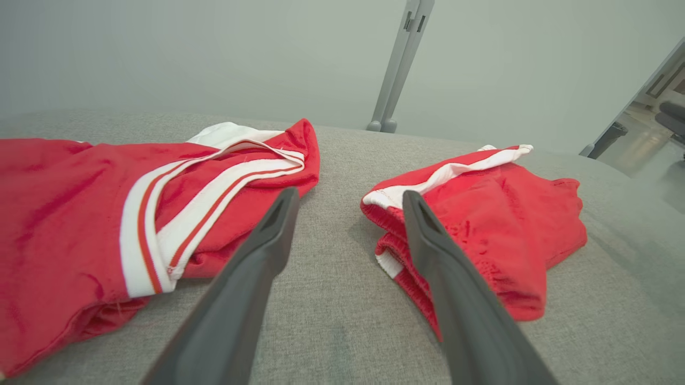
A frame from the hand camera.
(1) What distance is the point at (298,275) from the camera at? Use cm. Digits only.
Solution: 17.3
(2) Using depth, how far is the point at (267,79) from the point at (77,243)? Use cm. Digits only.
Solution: 49.8
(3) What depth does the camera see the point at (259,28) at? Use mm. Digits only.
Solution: 484
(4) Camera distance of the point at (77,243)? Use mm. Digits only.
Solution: 118
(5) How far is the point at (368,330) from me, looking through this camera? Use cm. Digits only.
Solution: 15.8
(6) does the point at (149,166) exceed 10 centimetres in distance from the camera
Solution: yes
